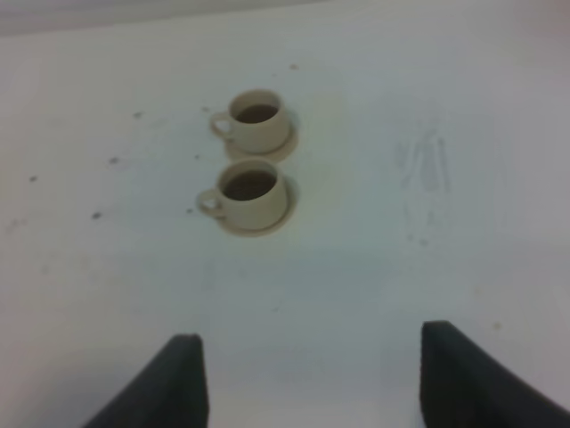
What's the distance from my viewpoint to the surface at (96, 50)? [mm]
approximately 725 mm

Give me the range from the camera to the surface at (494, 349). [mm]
approximately 367 mm

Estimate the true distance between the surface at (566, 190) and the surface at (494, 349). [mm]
approximately 164 mm

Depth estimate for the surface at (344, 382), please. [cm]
approximately 36.7 cm

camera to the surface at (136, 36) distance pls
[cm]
approximately 73.4 cm

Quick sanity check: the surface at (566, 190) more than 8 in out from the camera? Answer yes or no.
yes

